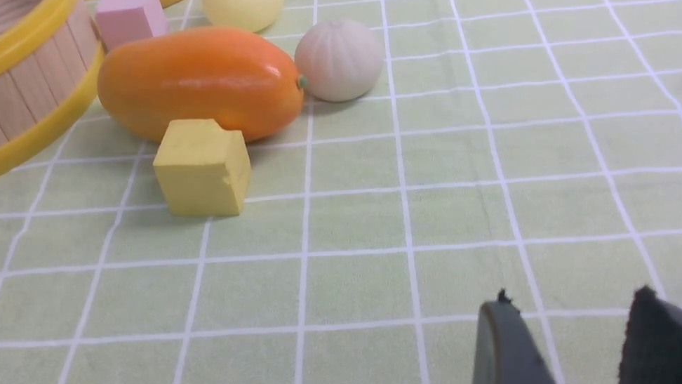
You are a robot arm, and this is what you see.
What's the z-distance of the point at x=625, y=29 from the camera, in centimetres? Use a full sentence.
From the viewpoint of this photo, the point at x=625, y=29 is 40 centimetres away.

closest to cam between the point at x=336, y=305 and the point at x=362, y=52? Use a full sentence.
Out of the point at x=336, y=305 and the point at x=362, y=52, closest to the camera is the point at x=336, y=305.

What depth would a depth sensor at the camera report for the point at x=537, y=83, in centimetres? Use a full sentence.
From the viewpoint of this photo, the point at x=537, y=83 is 37 centimetres away.

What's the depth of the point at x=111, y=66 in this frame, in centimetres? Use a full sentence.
From where the picture was taken, the point at x=111, y=66 is about 33 centimetres away.

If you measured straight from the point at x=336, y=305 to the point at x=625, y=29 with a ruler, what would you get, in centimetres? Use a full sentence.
The direct distance between the point at x=336, y=305 and the point at x=625, y=29 works out to 27 centimetres.

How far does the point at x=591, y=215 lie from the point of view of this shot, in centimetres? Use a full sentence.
Relative to the camera, the point at x=591, y=215 sits at a depth of 29 centimetres.

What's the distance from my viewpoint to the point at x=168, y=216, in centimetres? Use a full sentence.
From the look of it, the point at x=168, y=216 is 32 centimetres from the camera.

